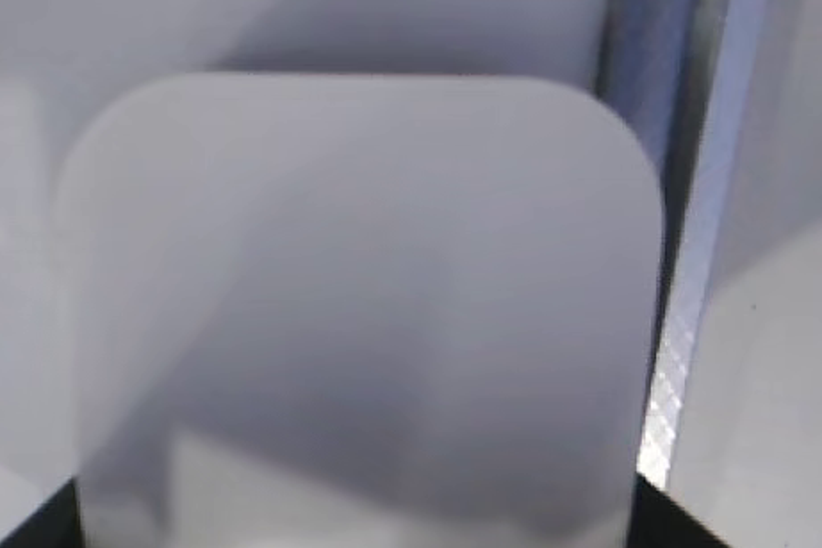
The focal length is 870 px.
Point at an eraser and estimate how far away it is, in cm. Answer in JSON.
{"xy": [357, 325], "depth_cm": 9.3}
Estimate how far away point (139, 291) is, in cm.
9.2
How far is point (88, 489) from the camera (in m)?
0.098
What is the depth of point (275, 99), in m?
0.088
